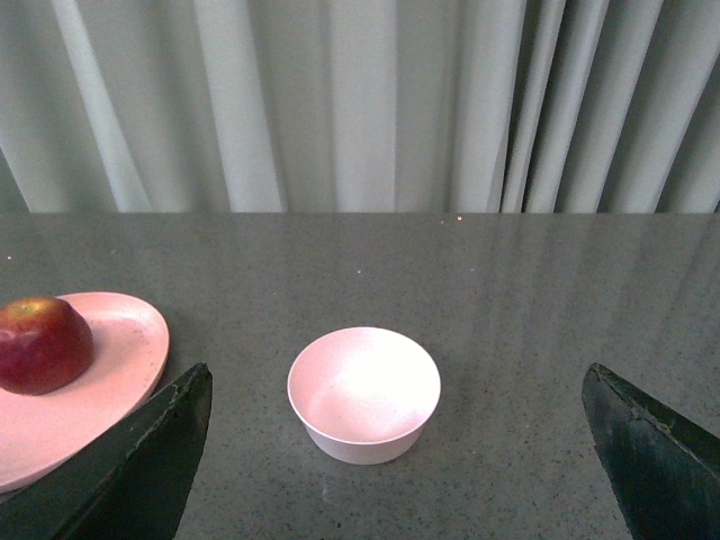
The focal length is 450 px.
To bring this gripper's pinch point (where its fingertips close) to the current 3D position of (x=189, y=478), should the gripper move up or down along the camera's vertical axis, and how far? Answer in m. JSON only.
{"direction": "down", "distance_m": 0.018}

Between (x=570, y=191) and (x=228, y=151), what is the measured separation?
53.2 cm

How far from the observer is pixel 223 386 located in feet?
1.360

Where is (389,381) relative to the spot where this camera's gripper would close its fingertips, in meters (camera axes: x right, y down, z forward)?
(0.020, 0.078, 0.321)

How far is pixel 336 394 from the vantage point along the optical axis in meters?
0.408

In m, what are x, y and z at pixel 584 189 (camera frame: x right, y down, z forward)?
(0.345, -0.132, 0.686)

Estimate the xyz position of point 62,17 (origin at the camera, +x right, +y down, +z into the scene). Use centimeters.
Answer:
(-38.1, -33.0, 56.7)

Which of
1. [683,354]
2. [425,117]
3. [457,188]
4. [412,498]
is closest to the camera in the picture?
[412,498]

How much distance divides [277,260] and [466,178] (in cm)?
31.0

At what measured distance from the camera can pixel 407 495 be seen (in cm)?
32.7

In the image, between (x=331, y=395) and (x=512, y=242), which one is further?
(x=512, y=242)

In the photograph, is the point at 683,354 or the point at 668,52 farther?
the point at 668,52

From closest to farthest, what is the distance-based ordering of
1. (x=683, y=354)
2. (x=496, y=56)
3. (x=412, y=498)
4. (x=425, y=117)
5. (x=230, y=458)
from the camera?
(x=412, y=498) → (x=230, y=458) → (x=683, y=354) → (x=496, y=56) → (x=425, y=117)

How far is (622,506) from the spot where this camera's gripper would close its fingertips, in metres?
0.051

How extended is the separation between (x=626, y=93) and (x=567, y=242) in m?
0.209

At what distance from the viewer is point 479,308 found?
20.29 inches

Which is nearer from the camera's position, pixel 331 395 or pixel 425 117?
pixel 331 395

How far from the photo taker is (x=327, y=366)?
0.411m

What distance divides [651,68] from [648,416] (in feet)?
2.257

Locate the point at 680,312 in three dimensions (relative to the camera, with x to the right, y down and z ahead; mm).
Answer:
(366, 42, 508)

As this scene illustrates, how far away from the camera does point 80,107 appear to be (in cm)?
65.5

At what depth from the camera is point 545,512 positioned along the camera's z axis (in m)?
0.316

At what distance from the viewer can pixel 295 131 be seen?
683 mm

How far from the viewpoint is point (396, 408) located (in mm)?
395

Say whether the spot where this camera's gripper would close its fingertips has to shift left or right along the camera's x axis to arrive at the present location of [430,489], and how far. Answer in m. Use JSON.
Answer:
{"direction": "right", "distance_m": 0.044}

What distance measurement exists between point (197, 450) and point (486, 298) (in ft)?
1.559

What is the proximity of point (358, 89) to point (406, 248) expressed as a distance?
9.11 inches
